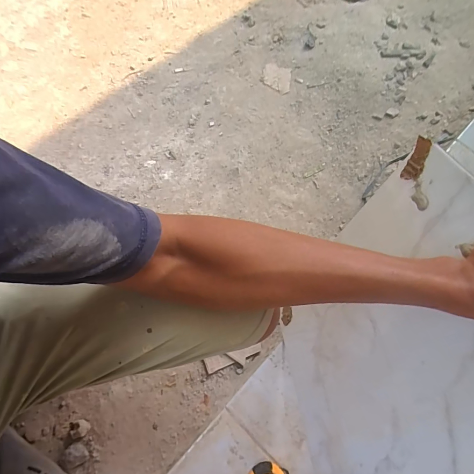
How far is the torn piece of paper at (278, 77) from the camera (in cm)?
86.8
